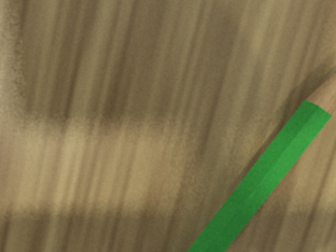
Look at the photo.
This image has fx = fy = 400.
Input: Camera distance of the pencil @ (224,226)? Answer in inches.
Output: 3.6
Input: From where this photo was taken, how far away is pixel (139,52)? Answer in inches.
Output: 3.5
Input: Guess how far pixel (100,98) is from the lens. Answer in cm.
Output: 8.8
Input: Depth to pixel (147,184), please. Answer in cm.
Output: 9.5
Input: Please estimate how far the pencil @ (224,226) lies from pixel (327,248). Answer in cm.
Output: 3.2
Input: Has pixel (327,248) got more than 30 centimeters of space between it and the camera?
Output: No
